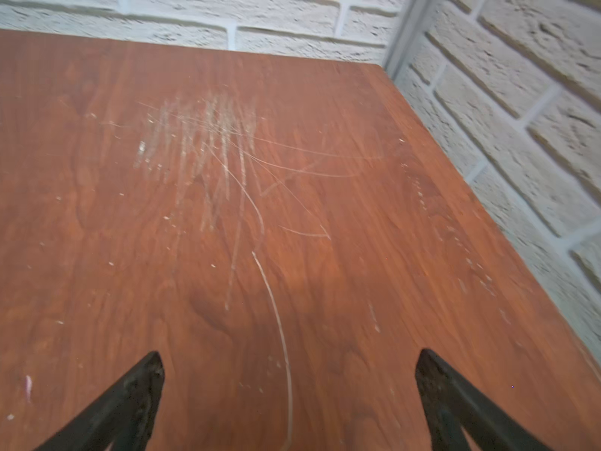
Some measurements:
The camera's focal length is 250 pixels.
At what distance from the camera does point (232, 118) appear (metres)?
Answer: 0.290 m.
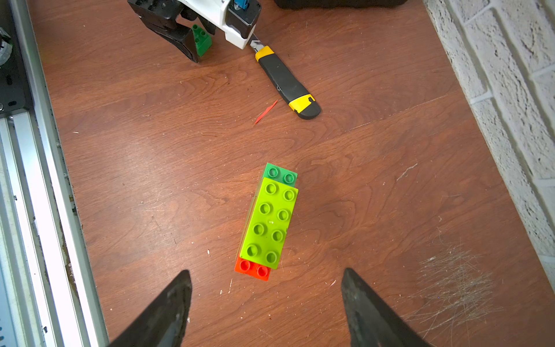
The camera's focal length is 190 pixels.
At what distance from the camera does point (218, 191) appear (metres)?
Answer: 0.307 m.
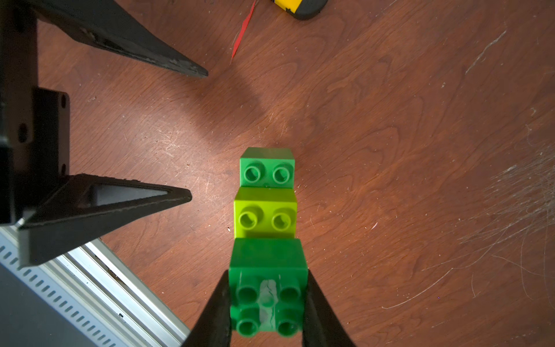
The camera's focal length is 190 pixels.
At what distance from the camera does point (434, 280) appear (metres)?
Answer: 0.302 m.
